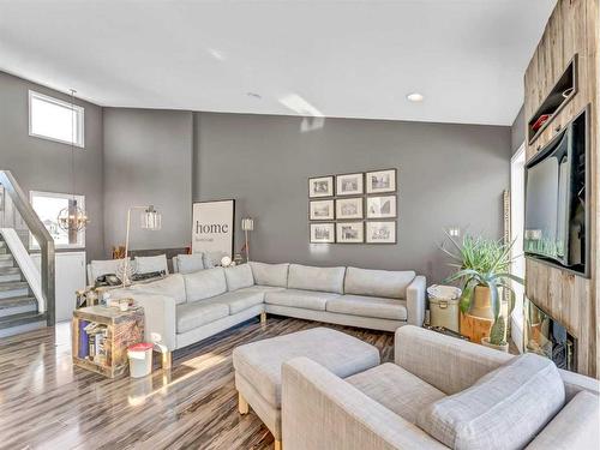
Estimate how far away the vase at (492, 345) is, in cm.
236.3
